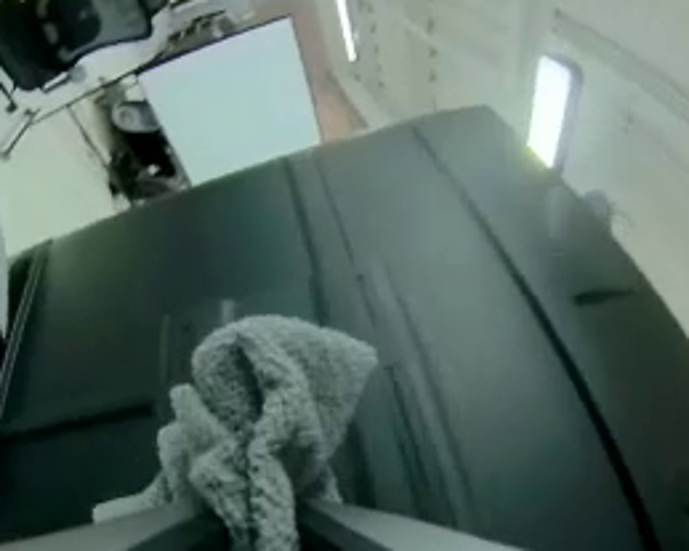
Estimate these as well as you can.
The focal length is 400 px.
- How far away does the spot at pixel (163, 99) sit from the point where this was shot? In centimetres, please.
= 203.3
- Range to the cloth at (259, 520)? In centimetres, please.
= 8.2
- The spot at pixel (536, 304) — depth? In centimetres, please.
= 28.3
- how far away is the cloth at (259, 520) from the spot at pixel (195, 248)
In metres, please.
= 0.325
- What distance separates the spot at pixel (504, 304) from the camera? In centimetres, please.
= 28.5
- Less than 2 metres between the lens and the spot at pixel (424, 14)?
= nope
